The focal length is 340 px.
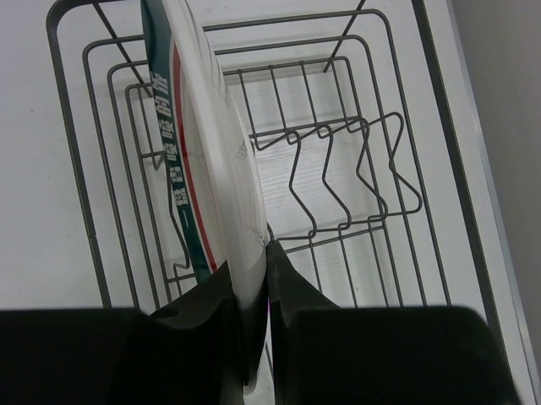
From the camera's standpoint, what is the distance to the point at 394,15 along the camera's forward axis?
359mm

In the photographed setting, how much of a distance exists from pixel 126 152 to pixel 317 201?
18.5 centimetres

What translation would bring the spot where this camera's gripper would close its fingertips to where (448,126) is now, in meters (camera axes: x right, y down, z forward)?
(0.134, -0.077, 0.092)

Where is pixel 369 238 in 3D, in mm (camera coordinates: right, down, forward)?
(99, 34, 338)

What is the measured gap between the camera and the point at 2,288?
0.916 ft

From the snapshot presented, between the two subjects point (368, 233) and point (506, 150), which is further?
point (506, 150)

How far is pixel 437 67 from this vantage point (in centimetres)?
23.6

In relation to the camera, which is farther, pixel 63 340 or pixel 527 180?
pixel 527 180

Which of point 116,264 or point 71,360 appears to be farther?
point 116,264

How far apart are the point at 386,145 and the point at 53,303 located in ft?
1.140

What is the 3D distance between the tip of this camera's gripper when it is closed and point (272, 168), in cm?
18.3

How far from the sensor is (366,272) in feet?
1.098

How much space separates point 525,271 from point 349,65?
30.9cm

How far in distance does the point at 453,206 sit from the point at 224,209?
13.36 inches

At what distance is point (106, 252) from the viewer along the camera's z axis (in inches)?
11.63

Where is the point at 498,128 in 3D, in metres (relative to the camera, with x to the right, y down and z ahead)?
(0.268, -0.090, 0.391)

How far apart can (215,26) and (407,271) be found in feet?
0.998

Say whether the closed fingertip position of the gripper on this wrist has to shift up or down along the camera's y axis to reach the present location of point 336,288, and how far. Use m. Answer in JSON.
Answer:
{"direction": "down", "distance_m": 0.062}

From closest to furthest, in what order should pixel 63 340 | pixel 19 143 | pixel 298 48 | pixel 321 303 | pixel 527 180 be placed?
pixel 63 340 < pixel 321 303 < pixel 19 143 < pixel 298 48 < pixel 527 180

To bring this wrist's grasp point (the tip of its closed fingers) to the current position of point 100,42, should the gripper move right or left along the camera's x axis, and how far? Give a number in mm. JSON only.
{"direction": "left", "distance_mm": 115}

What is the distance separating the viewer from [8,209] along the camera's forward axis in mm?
283

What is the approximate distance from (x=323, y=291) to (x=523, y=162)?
39.8 centimetres

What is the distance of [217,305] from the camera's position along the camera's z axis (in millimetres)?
77

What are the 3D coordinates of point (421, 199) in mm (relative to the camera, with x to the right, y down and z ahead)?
(157, -6, 351)

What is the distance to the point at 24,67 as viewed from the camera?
0.956 ft

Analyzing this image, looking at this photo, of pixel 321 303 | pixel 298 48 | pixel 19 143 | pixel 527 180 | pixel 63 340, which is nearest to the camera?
pixel 63 340

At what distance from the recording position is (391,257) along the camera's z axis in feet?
1.112
